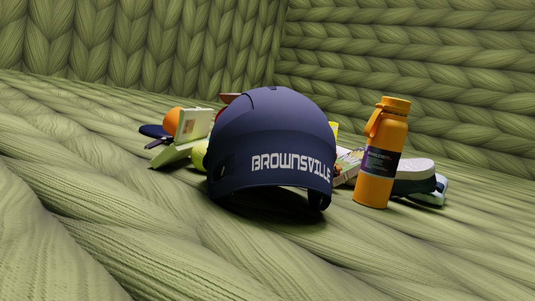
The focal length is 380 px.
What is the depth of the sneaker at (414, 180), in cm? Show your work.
Edges: (392, 186), (445, 186)
True size across the view: about 13.1 cm
Size in the image = 445 - 392 = 53 px
Distance from the camera = focal length * true size / size in the image = 380 * 13.1 / 53 = 93.9 cm
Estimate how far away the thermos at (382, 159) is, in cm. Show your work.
Edges: (394, 97), (365, 206)
True size across the view: about 24.0 cm
Size in the image = sqrt((394 - 365)^2 + (206 - 97)^2) = 113 px
Distance from the camera = focal length * true size / size in the image = 380 * 24.0 / 113 = 80.7 cm
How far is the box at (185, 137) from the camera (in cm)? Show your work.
Edges: (176, 107), (156, 168)
True size across the view: about 13.7 cm
Size in the image = sqrt((176 - 156)^2 + (168 - 107)^2) = 64 px
Distance from the camera = focal length * true size / size in the image = 380 * 13.7 / 64 = 81.3 cm
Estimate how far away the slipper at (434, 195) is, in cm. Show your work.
Edges: (409, 194), (443, 204)
True size across the view: about 9.5 cm
Size in the image = sqrt((443 - 409)^2 + (204 - 194)^2) = 35 px
Distance from the camera = focal length * true size / size in the image = 380 * 9.5 / 35 = 103.1 cm
